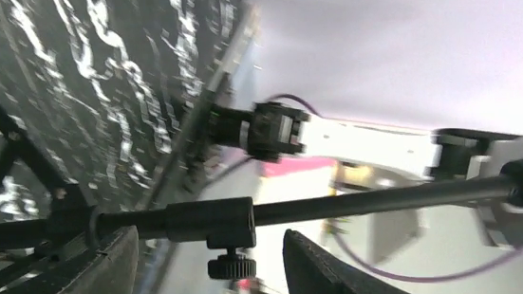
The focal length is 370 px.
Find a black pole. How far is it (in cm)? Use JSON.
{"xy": [447, 192], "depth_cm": 15.8}
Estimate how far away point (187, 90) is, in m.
0.510
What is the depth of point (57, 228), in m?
0.180
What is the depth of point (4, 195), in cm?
25.5
